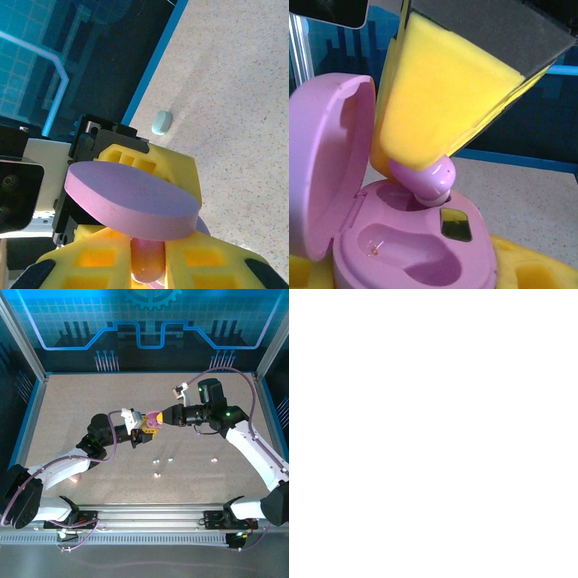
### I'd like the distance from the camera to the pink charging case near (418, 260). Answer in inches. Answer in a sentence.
It's about 2.6 inches away.

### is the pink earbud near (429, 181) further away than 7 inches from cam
No.

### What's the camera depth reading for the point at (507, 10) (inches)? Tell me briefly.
3.3 inches, roughly.

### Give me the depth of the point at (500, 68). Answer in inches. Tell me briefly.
About 2.8 inches from the camera.

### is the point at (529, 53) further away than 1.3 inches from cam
Yes.

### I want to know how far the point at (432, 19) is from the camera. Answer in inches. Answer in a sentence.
I'd say 2.8 inches.

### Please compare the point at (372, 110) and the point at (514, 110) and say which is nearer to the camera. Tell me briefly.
The point at (372, 110), by the look of it.

